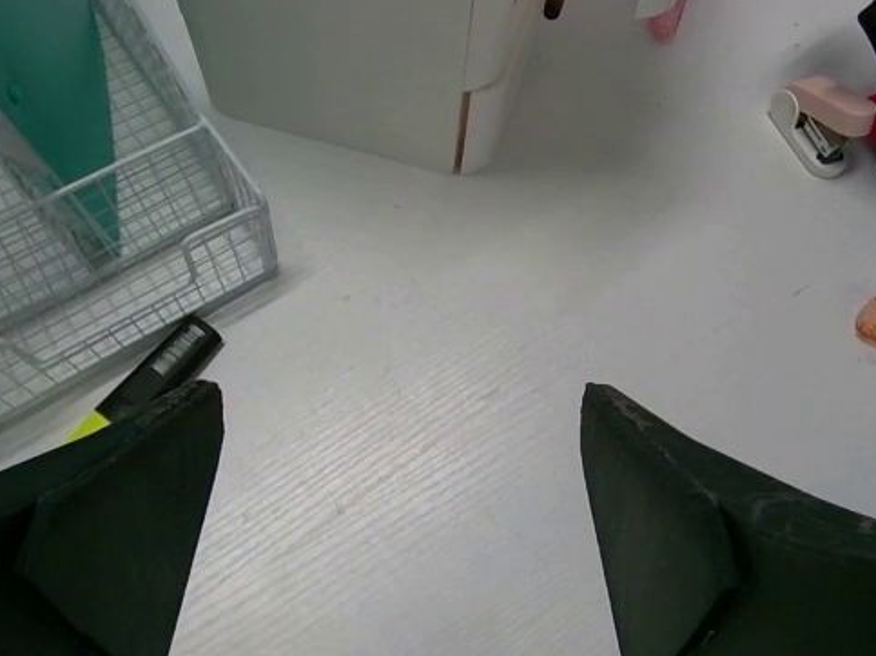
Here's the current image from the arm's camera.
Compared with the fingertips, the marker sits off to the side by 123 mm left.
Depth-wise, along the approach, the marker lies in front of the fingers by 156 mm.
